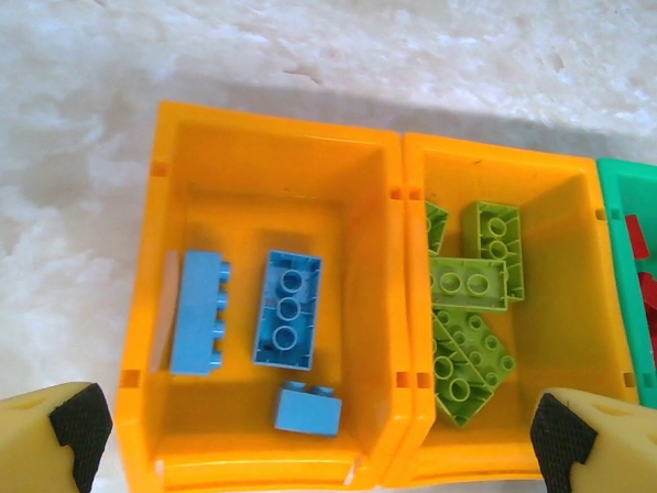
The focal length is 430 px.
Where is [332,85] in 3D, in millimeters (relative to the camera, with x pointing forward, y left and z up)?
(316, -3, 117)

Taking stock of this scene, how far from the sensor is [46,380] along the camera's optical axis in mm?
225

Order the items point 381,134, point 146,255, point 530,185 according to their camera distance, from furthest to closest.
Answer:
1. point 530,185
2. point 381,134
3. point 146,255

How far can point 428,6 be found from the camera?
14.13 inches

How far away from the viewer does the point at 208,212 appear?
26.6cm

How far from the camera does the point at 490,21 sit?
371 millimetres

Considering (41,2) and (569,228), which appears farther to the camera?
(41,2)

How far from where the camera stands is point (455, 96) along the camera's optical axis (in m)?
0.341

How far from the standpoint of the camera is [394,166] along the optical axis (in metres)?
0.220

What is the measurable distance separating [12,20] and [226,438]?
0.956 ft

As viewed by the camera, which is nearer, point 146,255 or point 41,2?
point 146,255

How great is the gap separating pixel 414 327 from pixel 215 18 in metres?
0.258

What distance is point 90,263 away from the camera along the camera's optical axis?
0.245 meters

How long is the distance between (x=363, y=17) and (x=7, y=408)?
1.140 ft

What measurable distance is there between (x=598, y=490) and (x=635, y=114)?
0.413 m

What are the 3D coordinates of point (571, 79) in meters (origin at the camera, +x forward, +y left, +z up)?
(0.377, -0.209, 0.144)

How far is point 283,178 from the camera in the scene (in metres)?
0.257

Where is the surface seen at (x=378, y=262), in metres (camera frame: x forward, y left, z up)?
(0.218, -0.025, -0.008)

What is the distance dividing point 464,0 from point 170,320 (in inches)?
13.88

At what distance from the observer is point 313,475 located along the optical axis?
21.1 cm

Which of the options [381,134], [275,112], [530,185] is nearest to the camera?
[381,134]

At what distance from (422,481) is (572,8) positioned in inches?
16.60
